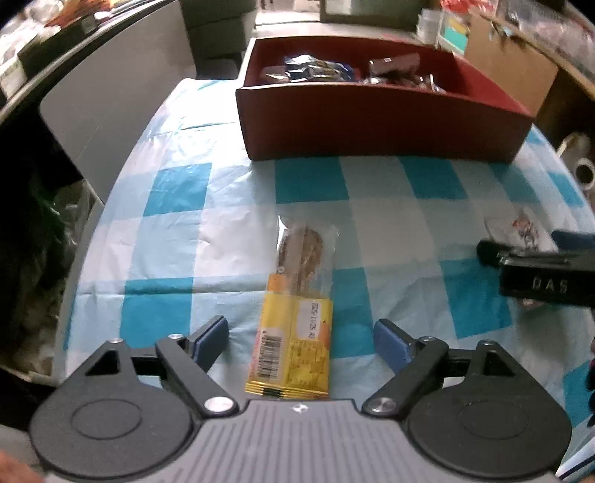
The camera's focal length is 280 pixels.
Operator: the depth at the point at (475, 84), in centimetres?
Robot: 24.7cm
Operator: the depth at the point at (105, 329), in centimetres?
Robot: 15.3cm
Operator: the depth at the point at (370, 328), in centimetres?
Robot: 15.6cm
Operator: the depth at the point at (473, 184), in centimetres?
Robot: 21.4cm
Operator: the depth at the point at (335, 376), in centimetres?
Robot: 14.3cm
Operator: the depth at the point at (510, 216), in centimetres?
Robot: 19.7cm
